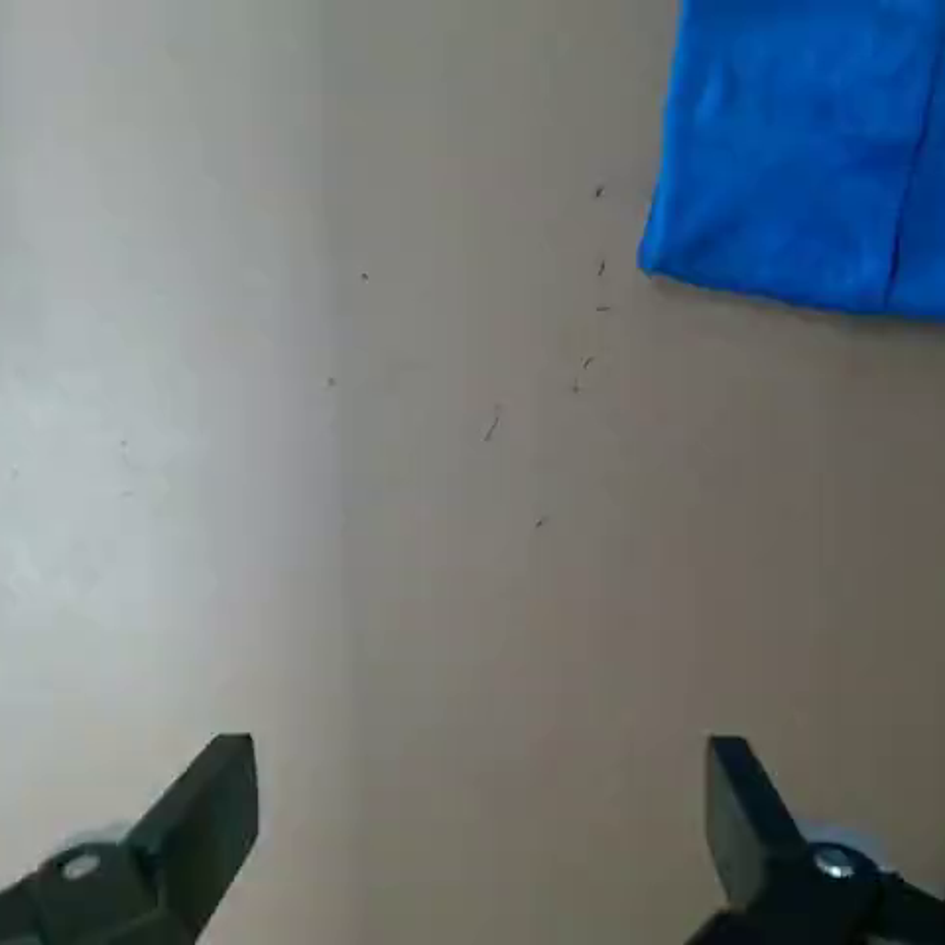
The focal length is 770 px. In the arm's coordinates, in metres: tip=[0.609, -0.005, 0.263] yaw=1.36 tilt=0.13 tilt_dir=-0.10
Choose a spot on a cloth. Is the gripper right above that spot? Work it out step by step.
Cloth: at (843, 146)
Where the gripper would land: (506, 465)
Gap right in the picture ~ 0.159 m
Gap up in the picture ~ 0.154 m
Picture right, in the arm's axes = (cos(yaw), sin(yaw)) = (cos(1.36), sin(1.36)) = (0.209, 0.978)
Picture up, in the arm's axes = (-sin(yaw), cos(yaw)) = (-0.978, 0.209)
Move = gap right * picture right + gap up * picture up = 0.159 * (0.209, 0.978) + 0.154 * (-0.978, 0.209) = (-0.117, 0.188) m
New position = tip + move = (0.609, -0.005) + (-0.117, 0.188) = (0.492, 0.183) m
Length of the move = sqrt((-0.117)**2 + 0.188**2) = 0.221 m
Lined up (within 0.02 m)? 0.221 >= 0.02, so no
